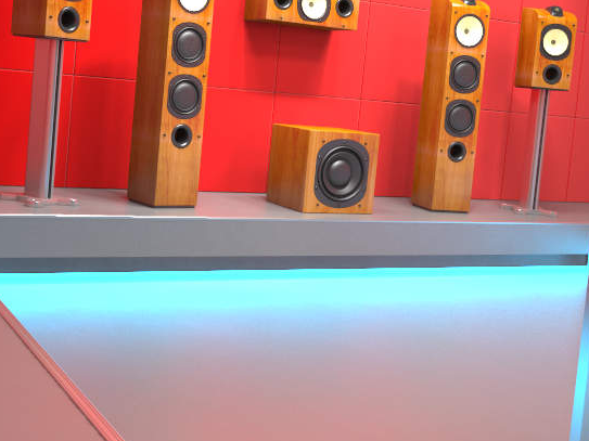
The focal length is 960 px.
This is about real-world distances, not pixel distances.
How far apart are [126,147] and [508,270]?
1.91m

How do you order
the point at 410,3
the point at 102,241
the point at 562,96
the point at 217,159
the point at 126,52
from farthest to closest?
the point at 562,96, the point at 410,3, the point at 217,159, the point at 126,52, the point at 102,241

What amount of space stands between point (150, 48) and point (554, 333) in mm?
1914

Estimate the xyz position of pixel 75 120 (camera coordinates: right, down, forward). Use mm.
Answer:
(-969, -441, 4220)

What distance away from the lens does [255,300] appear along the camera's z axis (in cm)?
353

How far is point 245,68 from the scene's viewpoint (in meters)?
4.57

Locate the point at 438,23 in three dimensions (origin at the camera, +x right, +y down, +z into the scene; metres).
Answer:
(0.70, -0.95, 4.60)

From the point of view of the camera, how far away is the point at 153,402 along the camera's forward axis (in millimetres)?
2361

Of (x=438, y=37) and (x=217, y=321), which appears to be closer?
(x=217, y=321)

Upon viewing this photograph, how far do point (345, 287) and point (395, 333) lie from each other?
679 mm

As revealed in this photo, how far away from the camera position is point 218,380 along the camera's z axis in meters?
2.57

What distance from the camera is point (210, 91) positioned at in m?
4.50

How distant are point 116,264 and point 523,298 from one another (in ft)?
5.49

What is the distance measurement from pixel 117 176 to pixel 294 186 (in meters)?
0.82

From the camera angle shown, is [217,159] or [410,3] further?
[410,3]

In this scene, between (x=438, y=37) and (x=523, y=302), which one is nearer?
(x=523, y=302)

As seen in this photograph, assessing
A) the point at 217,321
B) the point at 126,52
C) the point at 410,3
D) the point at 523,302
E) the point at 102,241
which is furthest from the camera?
the point at 410,3

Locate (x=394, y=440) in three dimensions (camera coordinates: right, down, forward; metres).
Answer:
(0.23, 0.51, 2.26)

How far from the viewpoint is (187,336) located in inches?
117

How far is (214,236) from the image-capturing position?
12.3 ft

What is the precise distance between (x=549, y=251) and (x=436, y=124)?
815 mm

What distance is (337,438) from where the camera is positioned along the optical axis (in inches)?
88.4

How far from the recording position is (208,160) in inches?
180
